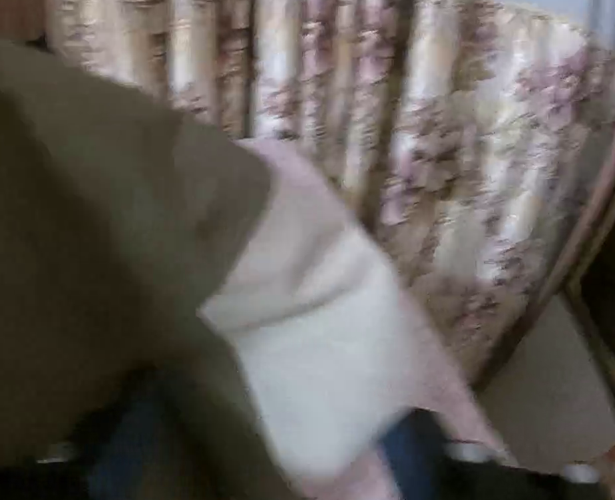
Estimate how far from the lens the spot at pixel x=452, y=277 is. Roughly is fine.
Roughly 69 centimetres.
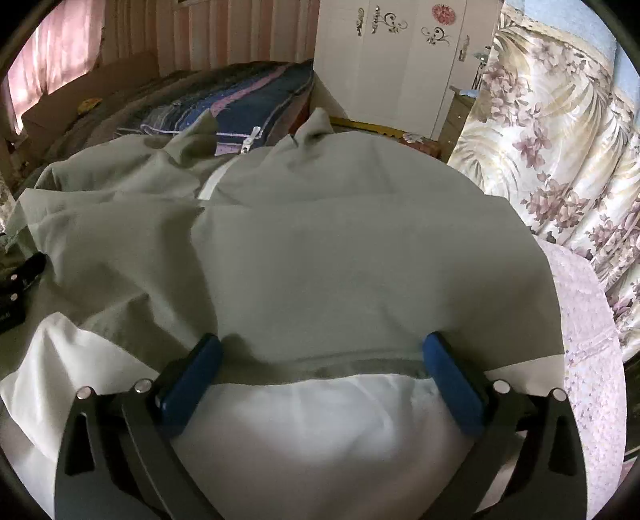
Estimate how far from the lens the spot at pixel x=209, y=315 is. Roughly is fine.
Roughly 11 centimetres.
